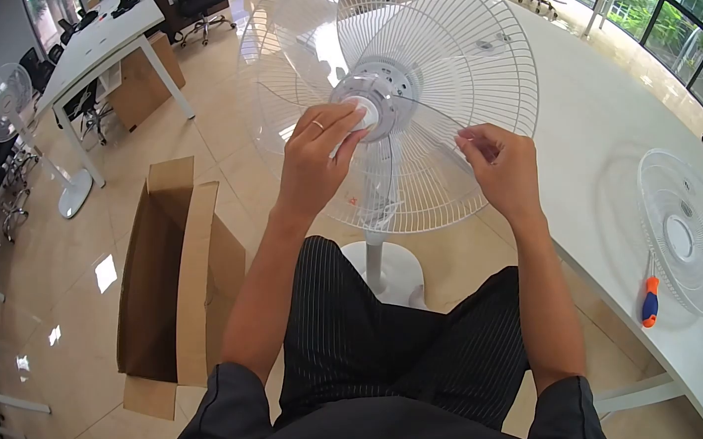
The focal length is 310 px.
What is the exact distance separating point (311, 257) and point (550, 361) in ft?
1.765

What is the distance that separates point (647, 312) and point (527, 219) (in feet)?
1.308

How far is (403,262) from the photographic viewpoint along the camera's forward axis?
1.236 metres

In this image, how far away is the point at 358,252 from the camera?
3.757 feet

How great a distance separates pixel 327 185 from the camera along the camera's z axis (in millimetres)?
323

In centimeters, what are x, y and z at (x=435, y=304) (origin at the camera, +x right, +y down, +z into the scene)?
(34.4, 36.0, 120.8)

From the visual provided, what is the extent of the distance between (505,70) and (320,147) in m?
0.256

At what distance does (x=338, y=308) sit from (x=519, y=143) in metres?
0.482

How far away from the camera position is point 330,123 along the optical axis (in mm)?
309

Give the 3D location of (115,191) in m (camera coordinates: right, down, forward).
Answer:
(-1.744, -0.155, 1.729)

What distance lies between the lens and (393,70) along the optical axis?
1.298 ft

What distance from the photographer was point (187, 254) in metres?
0.784

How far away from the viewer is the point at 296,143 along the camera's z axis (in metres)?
0.300

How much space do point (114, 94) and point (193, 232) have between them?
85.87 inches

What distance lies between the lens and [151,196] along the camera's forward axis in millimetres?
964

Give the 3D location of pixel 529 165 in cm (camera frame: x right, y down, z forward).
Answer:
(19.2, -5.7, 28.6)

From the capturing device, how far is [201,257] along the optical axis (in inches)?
30.59
